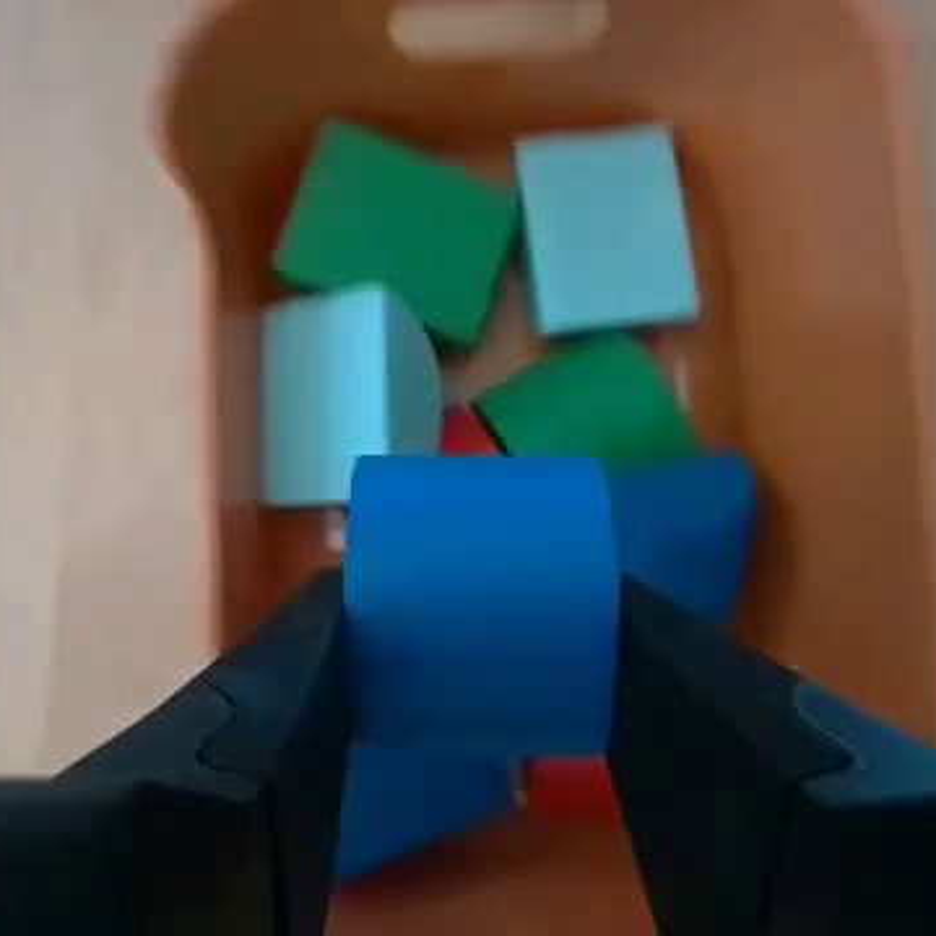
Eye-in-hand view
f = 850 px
- What's the grasp width for the blue block near (609, 258)?
- around 2.9 centimetres
- how far apart the blue block near (609, 258) and the red block near (471, 432)
- around 4.0 centimetres
